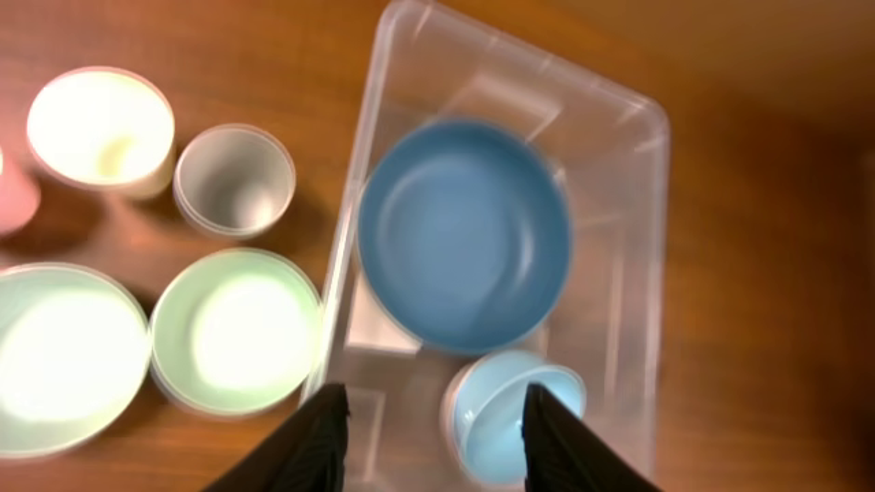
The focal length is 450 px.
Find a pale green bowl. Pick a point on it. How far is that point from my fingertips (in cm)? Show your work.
Where the fingertips would meet: at (434, 404), depth ≈ 9.5 cm
Pale green bowl: at (238, 309), depth ≈ 37.0 cm
Forward = object depth − fingertip depth = 37.0 − 9.5 = 27.5 cm
Right of the fingertips ≈ -16.6 cm
Down from the fingertips ≈ 1.8 cm
Total distance = √(forward² + right² + down²) = √(27.5² + (-16.6)² + 1.8²) = 32.2 cm
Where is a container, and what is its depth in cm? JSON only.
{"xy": [454, 70], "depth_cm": 37.8}
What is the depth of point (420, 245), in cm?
43.7
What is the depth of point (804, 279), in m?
0.664
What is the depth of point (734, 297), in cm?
60.0
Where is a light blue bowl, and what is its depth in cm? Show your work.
Location: (484, 402)
Opposite edges: (459, 460), (549, 364)
Span in pixels = √((549 − 459)² + (460 − 364)²) = 132 px
Real span ≈ 11.6 cm
Depth = focal length × real span / span in pixels = 450 × 11.6 / 132 = 39.5 cm
